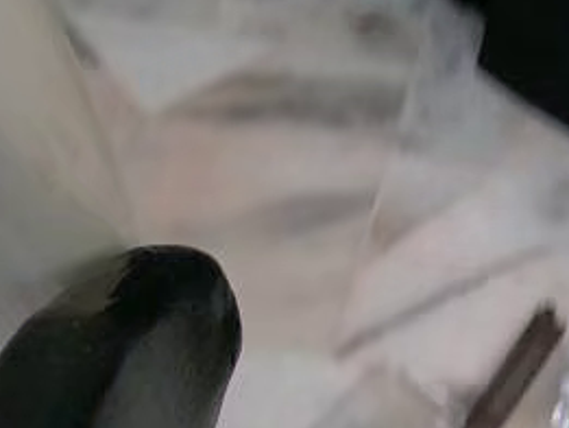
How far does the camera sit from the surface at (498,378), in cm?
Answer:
81.2 cm
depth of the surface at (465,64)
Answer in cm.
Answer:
112.3 cm
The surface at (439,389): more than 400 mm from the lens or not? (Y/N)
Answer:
Y
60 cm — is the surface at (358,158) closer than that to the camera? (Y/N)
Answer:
N
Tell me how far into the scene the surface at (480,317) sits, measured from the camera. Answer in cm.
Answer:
87.5 cm
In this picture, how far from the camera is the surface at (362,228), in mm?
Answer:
959 mm
